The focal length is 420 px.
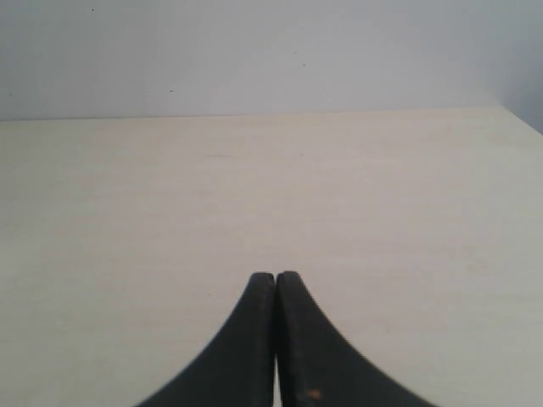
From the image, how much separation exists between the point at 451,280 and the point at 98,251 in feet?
1.08

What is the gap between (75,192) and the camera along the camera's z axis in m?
0.49

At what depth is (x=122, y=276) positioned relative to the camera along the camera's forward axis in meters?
0.38

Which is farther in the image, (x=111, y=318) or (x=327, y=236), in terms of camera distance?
(x=327, y=236)

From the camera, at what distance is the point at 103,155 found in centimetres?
57.0

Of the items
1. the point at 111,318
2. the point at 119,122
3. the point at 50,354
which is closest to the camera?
the point at 50,354

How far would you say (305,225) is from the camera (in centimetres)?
44.0

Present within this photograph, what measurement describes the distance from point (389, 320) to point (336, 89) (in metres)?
0.42

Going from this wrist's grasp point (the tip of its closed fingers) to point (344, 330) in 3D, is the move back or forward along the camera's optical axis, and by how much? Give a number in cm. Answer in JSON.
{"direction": "forward", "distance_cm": 21.0}

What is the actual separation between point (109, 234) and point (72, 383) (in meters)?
0.17

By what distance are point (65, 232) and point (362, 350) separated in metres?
0.31

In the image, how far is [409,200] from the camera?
481 mm

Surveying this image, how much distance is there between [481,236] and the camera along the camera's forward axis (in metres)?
0.42

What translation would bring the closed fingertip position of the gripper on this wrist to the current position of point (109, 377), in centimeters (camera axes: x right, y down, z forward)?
(-11.4, 10.0, 17.7)

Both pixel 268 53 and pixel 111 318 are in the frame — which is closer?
pixel 111 318

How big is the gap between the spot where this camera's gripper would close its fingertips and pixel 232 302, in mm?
244

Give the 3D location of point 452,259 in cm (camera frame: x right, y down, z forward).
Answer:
(17.3, 6.9, 39.8)

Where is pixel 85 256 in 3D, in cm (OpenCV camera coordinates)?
(-17.6, 6.6, 40.1)

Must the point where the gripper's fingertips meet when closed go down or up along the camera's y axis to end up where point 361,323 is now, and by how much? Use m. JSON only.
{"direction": "down", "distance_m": 0.075}

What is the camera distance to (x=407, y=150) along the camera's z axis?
58.4cm

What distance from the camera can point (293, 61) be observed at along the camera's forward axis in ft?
2.10

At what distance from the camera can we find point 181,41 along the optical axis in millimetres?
618

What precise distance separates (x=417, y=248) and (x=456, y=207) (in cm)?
9.5

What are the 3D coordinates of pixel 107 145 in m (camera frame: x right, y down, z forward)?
(-0.230, -0.060, 0.597)

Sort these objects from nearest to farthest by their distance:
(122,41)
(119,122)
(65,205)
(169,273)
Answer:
(169,273)
(65,205)
(122,41)
(119,122)

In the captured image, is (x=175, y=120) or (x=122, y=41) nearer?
(x=122, y=41)

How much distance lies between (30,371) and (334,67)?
0.54 metres
